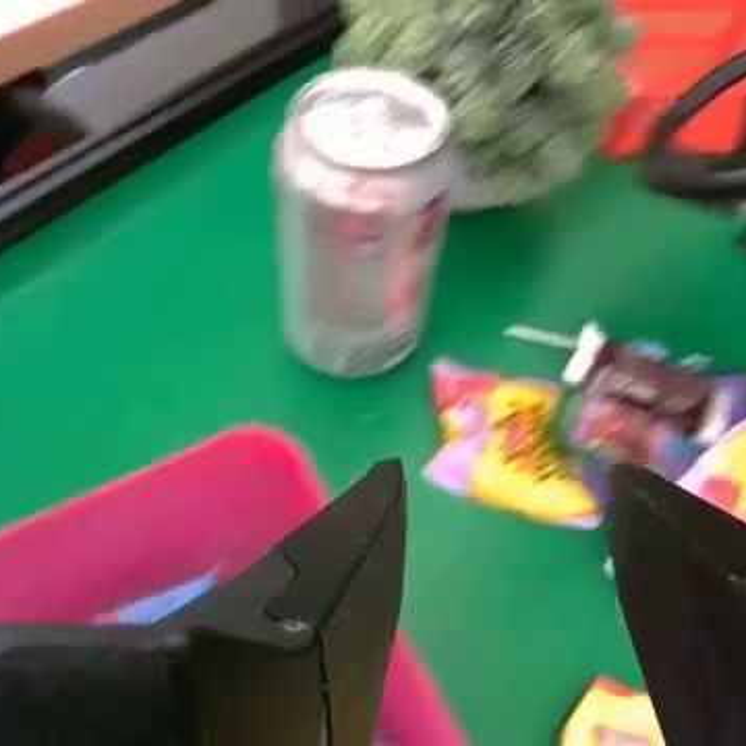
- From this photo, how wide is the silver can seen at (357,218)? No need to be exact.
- About 6 cm
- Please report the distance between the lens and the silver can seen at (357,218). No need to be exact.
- About 23 cm
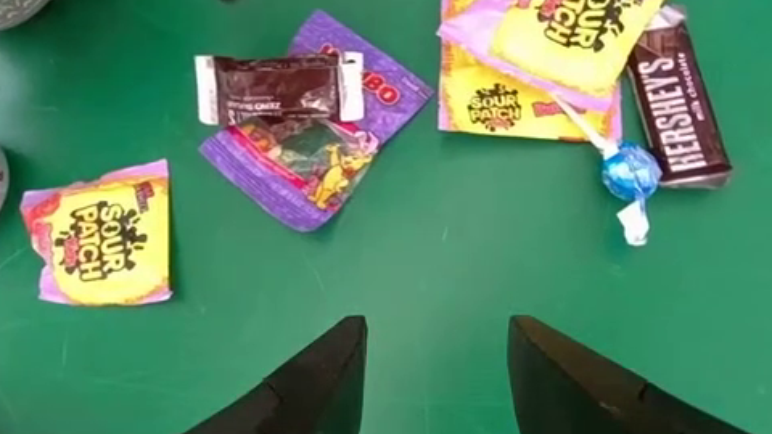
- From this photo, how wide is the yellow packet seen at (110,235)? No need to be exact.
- About 6 cm
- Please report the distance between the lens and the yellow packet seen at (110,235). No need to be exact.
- About 25 cm
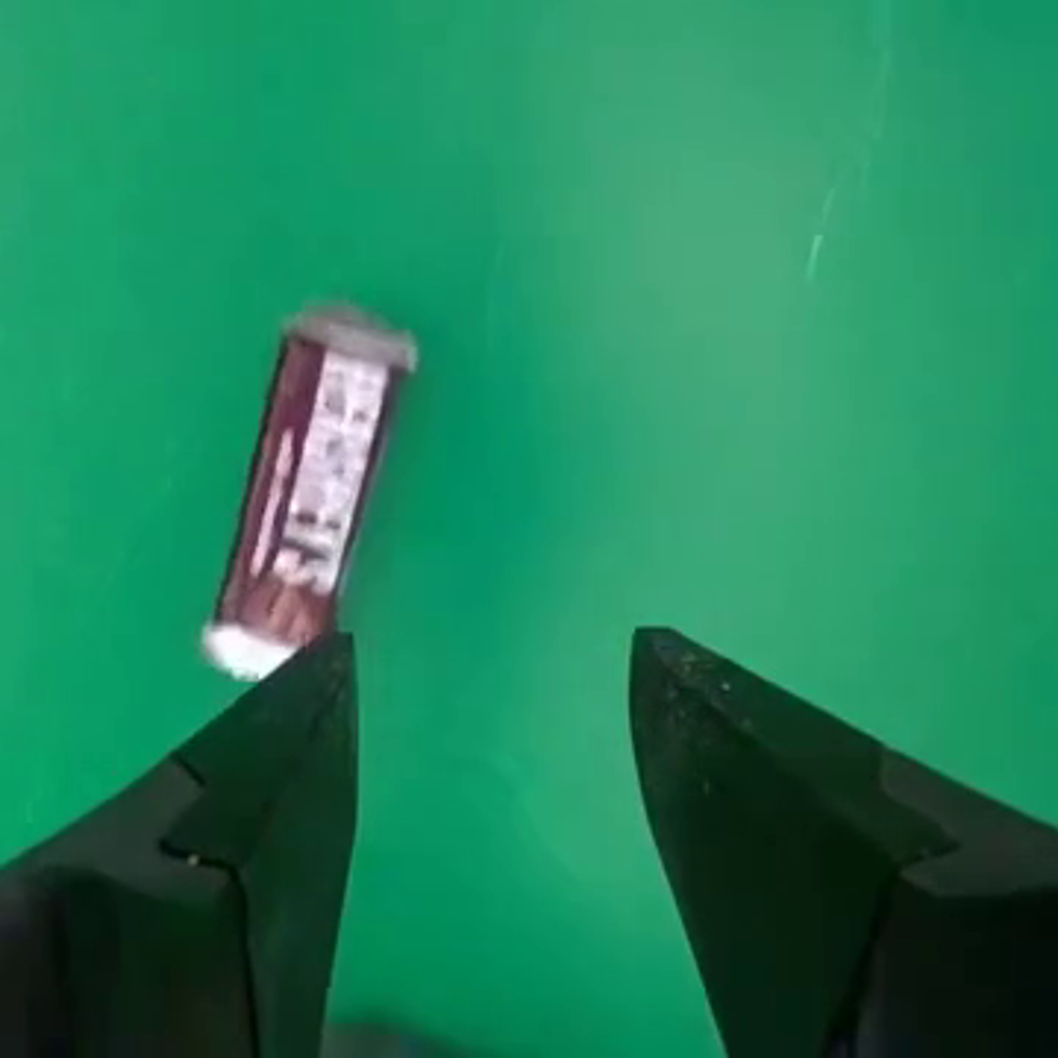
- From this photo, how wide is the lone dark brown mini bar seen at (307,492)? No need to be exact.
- About 3 cm
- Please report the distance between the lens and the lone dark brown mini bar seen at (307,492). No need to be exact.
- About 21 cm
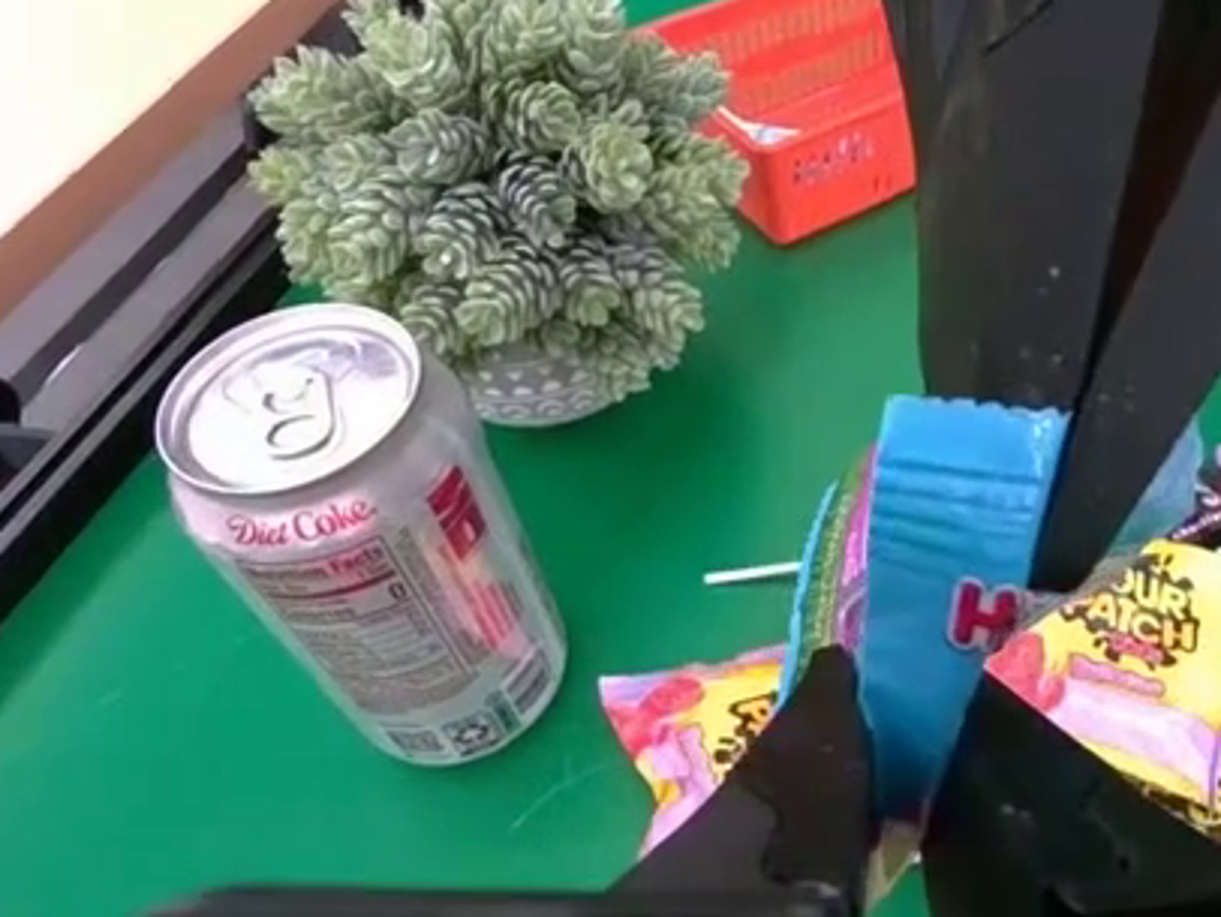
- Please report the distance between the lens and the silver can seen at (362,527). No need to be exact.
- About 20 cm
